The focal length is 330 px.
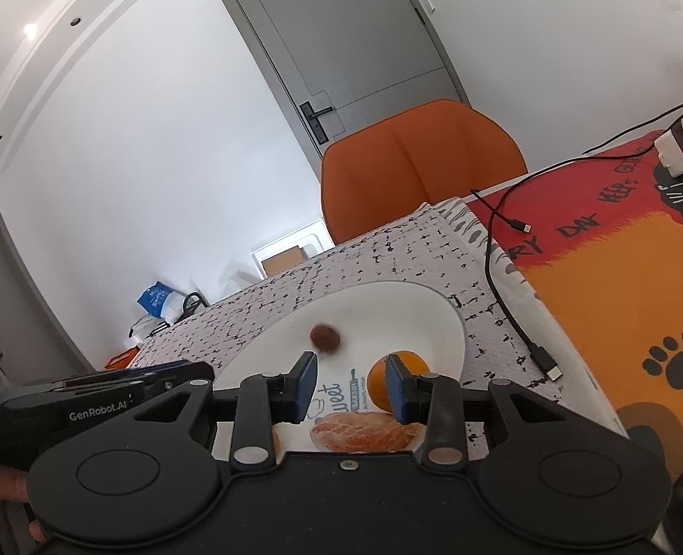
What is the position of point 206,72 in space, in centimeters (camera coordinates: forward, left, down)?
(141.2, 72.6, -109.3)

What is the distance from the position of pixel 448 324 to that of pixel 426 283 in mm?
122

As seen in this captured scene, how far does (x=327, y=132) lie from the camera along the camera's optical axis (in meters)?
1.536

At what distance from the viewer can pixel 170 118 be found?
1.519 meters

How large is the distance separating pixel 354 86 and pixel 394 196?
40.96 inches

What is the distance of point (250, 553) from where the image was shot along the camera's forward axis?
33 millimetres

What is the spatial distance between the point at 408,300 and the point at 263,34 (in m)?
1.710

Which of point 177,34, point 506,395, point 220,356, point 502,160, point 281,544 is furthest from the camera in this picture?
point 177,34

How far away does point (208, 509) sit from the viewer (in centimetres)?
4.0

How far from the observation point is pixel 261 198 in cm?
171.8

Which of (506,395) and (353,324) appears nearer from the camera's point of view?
(506,395)

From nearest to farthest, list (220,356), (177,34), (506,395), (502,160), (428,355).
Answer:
(506,395), (428,355), (220,356), (502,160), (177,34)

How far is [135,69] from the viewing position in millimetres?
1371

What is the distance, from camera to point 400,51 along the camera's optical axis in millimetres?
1339

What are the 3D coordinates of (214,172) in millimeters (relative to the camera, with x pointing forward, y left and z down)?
(1661, 698, -577)

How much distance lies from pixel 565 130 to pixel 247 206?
1546 mm

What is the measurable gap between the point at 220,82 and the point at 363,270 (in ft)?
5.263

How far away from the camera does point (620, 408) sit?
0.115 metres

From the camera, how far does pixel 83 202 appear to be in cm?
171.8

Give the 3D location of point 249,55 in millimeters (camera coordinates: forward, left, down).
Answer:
(1373, 479, -1143)

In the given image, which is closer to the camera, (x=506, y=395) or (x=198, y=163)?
(x=506, y=395)

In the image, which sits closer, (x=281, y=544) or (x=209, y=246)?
(x=281, y=544)

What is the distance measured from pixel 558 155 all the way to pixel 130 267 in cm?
243.0
